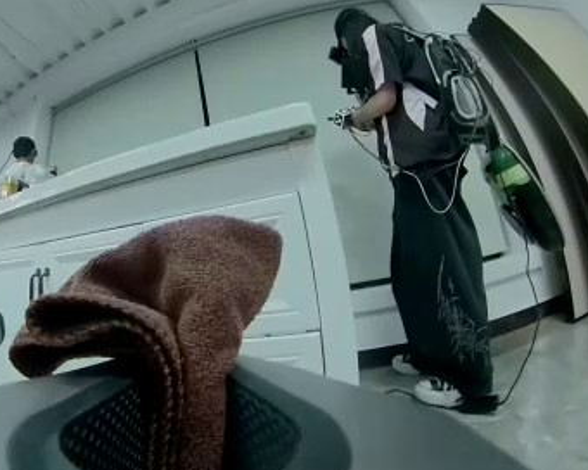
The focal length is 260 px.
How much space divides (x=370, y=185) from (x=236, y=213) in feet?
4.56

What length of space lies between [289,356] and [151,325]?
14.93 inches

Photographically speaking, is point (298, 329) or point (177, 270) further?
point (298, 329)

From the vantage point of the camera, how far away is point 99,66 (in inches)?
69.27

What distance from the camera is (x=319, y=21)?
6.142 feet

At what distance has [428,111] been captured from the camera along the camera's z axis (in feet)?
2.77

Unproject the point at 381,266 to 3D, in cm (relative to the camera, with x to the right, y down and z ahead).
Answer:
(51.1, 18.4, 159.4)

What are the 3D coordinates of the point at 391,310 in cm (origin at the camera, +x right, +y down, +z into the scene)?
(52.4, 38.7, 141.7)

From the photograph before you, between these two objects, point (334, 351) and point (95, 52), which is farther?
point (95, 52)

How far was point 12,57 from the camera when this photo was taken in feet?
4.22

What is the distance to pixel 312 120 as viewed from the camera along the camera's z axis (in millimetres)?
425

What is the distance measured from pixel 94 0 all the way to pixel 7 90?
5.736 ft

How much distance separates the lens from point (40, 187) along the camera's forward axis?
1.336ft

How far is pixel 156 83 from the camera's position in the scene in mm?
1844

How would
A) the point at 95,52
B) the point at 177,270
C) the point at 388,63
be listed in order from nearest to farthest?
the point at 177,270
the point at 388,63
the point at 95,52

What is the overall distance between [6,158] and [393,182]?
3.46 m

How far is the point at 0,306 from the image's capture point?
389mm

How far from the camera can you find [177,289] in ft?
0.25

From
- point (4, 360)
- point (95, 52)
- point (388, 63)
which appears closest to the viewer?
point (4, 360)

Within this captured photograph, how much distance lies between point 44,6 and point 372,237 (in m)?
3.20

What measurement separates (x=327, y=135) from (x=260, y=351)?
62.69 inches

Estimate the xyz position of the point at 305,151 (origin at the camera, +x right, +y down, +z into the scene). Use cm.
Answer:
(2.4, -14.3, 45.3)

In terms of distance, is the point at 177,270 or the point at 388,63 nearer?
the point at 177,270
